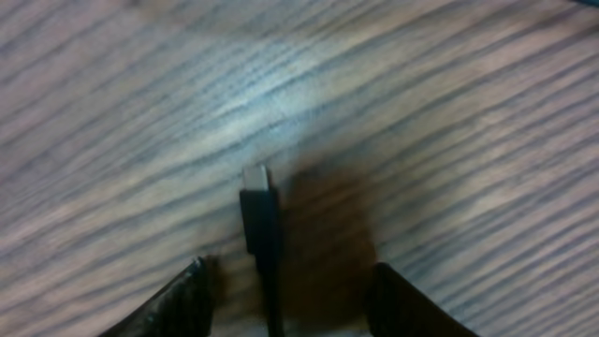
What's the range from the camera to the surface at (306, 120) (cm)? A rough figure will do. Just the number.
10
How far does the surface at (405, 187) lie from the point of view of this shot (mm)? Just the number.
100
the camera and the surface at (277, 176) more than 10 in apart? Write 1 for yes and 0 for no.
0
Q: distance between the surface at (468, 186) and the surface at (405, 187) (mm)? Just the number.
21
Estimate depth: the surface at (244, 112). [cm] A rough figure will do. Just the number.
10
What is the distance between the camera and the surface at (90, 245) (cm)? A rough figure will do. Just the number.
10
